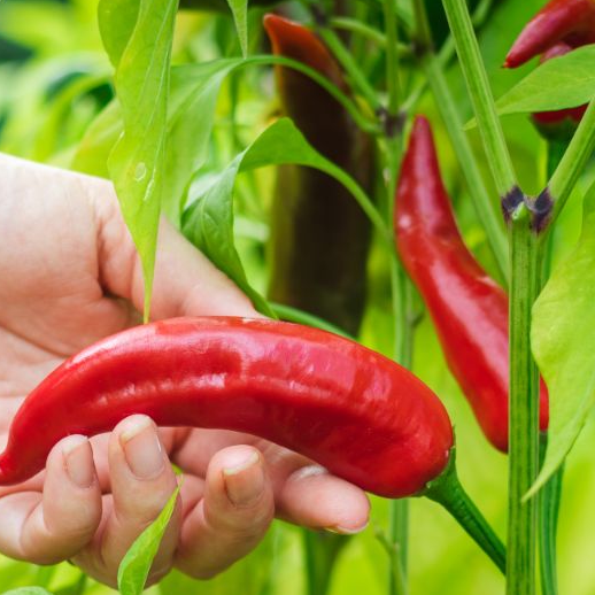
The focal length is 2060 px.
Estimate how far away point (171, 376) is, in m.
0.565
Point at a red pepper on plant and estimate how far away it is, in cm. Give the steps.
Location: (244, 396)
Opposite edges: (37, 387), (446, 412)
Size in the image = sqrt((446 - 37)**2 + (412 - 387)**2) = 410 px
Actual size ~ 11.2 cm
Distance from the camera = focal length * actual size / size in the image = 2060 * 11.2 / 410 = 56.3 cm
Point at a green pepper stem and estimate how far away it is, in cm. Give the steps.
Location: (465, 511)
Opposite edges: (438, 474), (503, 571)
Size in the image = sqrt((503 - 438)**2 + (571 - 474)**2) = 117 px
Actual size ~ 3.2 cm
Distance from the camera = focal length * actual size / size in the image = 2060 * 3.2 / 117 = 56.3 cm
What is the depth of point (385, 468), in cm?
56.5
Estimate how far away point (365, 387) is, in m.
0.557
